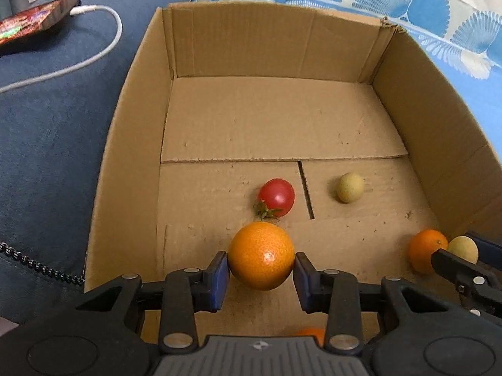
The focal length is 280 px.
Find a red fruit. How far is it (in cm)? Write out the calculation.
Position in the image: (275, 196)
Opposite edges: (275, 178), (275, 217)
Size in pixels = 217 - 178 = 39 px
Physical size ≈ 3.2 cm
Distance from the camera = focal length × physical size / size in pixels = 280 × 3.2 / 39 = 23.0 cm
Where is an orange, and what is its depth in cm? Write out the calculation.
Position in the image: (261, 251)
Opposite edges: (246, 285), (277, 226)
Size in pixels = √((277 - 246)² + (285 - 226)²) = 67 px
Physical size ≈ 3.4 cm
Distance from the camera = focal length × physical size / size in pixels = 280 × 3.4 / 67 = 14.2 cm
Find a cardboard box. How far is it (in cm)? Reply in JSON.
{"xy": [239, 95], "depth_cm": 31.4}
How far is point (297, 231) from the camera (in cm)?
23.9
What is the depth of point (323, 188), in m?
0.265
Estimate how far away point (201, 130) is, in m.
0.281
